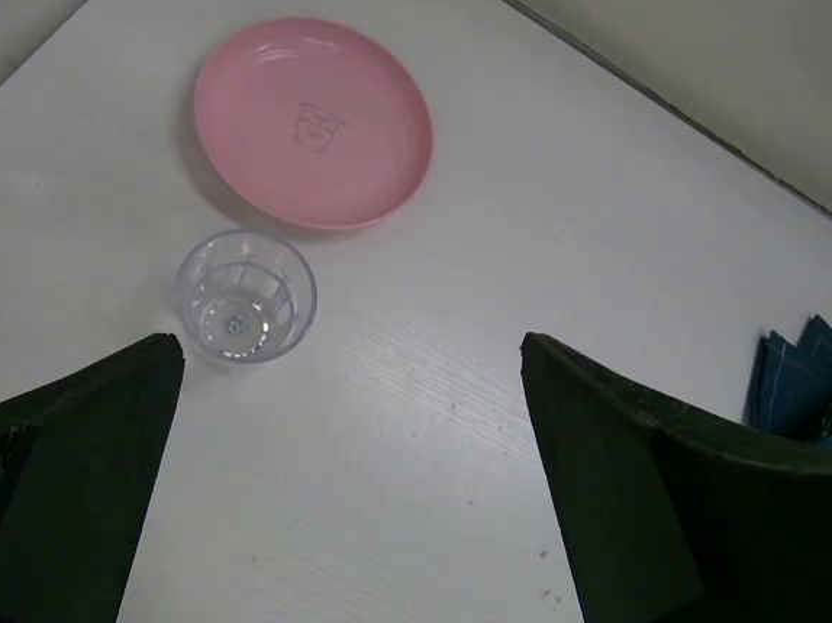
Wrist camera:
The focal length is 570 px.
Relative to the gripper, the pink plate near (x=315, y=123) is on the left.
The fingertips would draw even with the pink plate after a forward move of 329 millimetres.
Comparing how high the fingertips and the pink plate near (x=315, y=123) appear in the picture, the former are lower.
